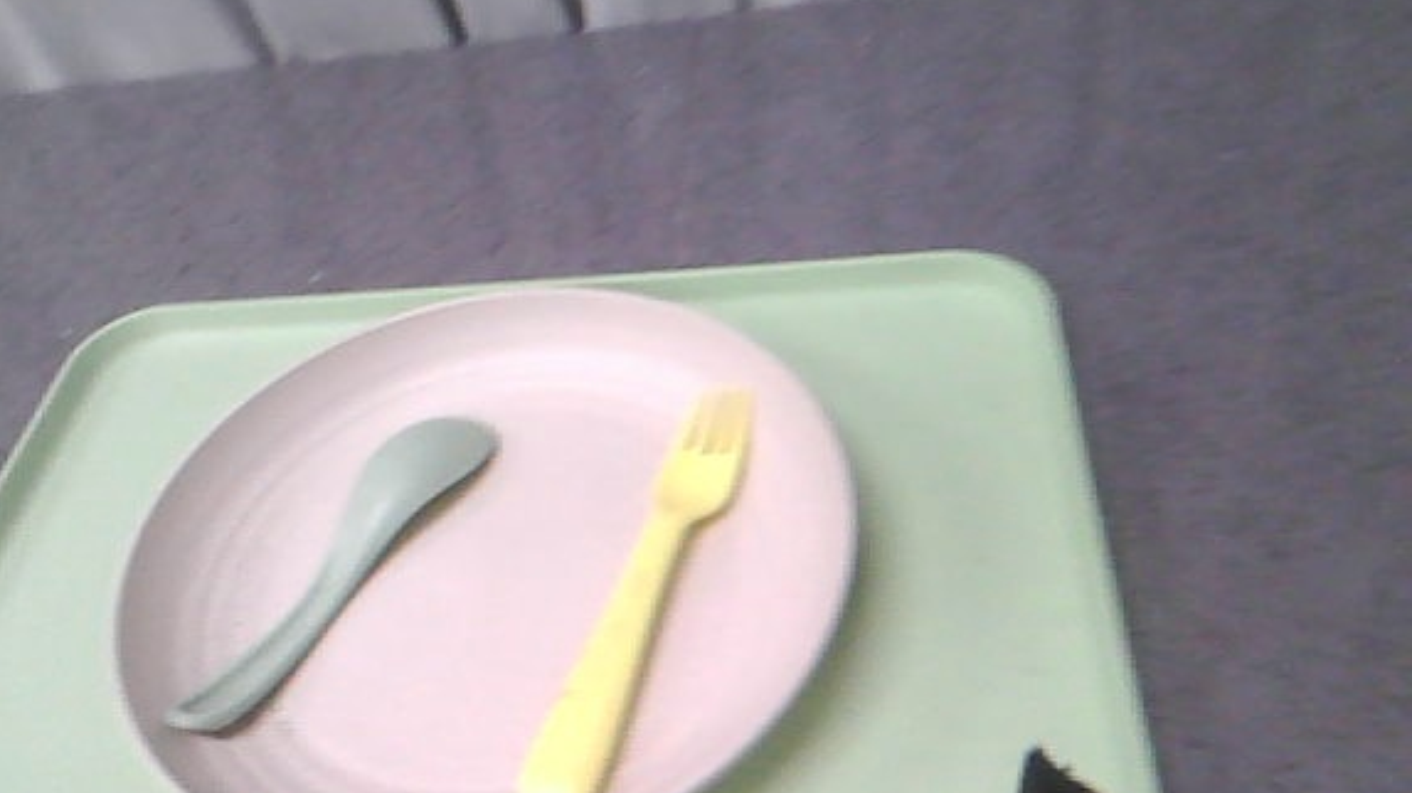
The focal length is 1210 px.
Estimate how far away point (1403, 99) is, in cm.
47.2
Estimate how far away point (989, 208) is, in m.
0.473
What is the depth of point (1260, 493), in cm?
36.2
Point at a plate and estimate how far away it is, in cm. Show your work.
Position in the image: (385, 752)
Edge pixels: (159, 761), (820, 409)
Span in the image = √((820 − 159)² + (761 − 409)²) = 749 px
True span ≈ 21.7 cm
Depth = focal length × true span ÷ span in the image = 1210 × 21.7 ÷ 749 = 35.1 cm
